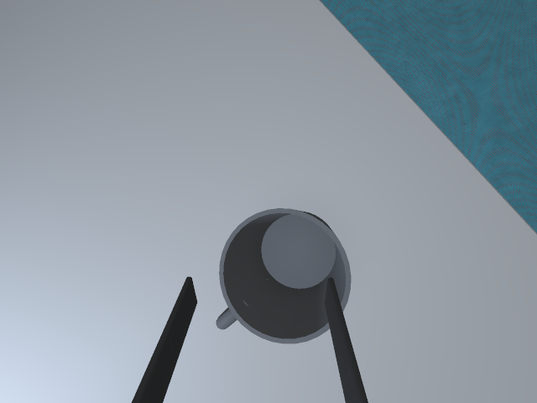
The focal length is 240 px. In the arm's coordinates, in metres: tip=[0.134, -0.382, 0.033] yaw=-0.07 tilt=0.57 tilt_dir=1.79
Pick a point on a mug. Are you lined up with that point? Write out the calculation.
Mug: at (282, 275)
Where the gripper would land: (286, 257)
Gap right in the picture ≈ -0.005 m
Gap up in the picture ≈ -0.019 m
Picture right, in the arm's axes = (cos(yaw), sin(yaw)) = (cos(-0.07), sin(-0.07)) = (0.998, -0.070)
Picture up, in the arm's axes = (-sin(yaw), cos(yaw)) = (0.070, 0.998)
Move = gap right × picture right + gap up × picture up = -0.005 × (0.998, -0.070) + (-0.019) × (0.070, 0.998) = (-0.006, -0.019) m
Goal = tip + move = (0.134, -0.382) + (-0.006, -0.019) = (0.128, -0.401) m
Length of the move = √((-0.006)² + (-0.019)²) = 0.01992 m
Lined up (within 0.02 m)? 0.01992 < 0.02, so yes
